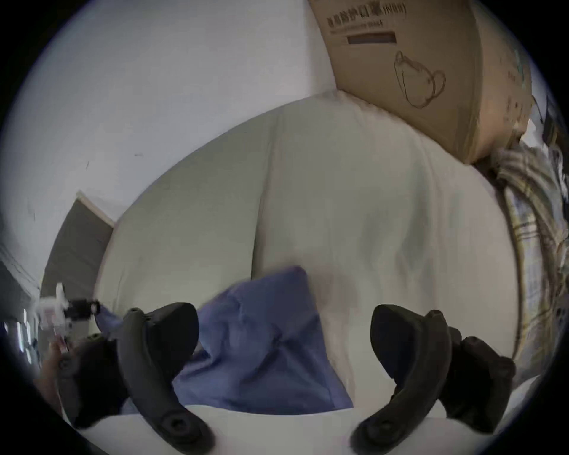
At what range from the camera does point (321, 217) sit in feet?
0.68

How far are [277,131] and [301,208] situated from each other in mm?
288

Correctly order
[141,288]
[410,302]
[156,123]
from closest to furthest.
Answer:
[410,302] → [141,288] → [156,123]

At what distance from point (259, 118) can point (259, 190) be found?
41.8 cm

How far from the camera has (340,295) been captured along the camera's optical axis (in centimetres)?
15.1

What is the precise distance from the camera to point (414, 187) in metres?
0.18

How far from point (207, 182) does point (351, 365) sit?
43.5 cm

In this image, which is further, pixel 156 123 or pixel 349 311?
pixel 156 123

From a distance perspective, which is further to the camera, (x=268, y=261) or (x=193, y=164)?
(x=193, y=164)

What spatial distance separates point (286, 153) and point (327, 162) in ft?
0.31

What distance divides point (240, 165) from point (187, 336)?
356 millimetres

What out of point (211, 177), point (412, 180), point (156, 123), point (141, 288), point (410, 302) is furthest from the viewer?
point (156, 123)

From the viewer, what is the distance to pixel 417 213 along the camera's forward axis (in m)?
0.16

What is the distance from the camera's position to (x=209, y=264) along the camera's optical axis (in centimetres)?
23.2

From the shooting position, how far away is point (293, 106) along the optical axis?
0.50 meters

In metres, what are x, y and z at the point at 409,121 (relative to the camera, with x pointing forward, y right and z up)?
(0.259, 0.281, 0.241)

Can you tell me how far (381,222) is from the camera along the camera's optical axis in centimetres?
17.4

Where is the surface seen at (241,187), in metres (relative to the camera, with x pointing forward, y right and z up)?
(0.305, -0.081, 0.076)

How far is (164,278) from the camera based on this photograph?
0.25m

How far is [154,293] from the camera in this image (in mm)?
245

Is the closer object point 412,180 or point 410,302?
point 410,302

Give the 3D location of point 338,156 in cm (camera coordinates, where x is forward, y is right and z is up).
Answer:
(26.0, 9.1, 12.0)

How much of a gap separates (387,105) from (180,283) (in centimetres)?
60.2
